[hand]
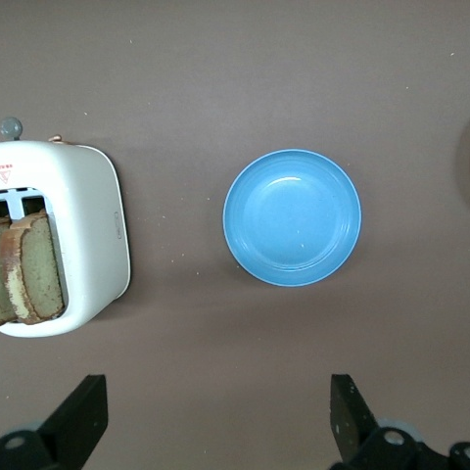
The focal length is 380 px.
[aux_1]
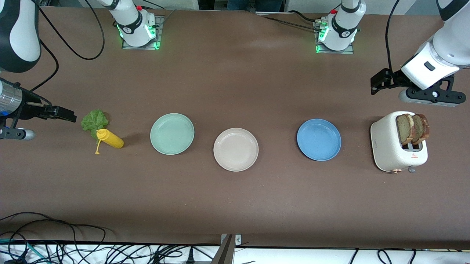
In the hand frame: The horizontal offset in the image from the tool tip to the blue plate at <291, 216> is 8.1 centimeters to the right.
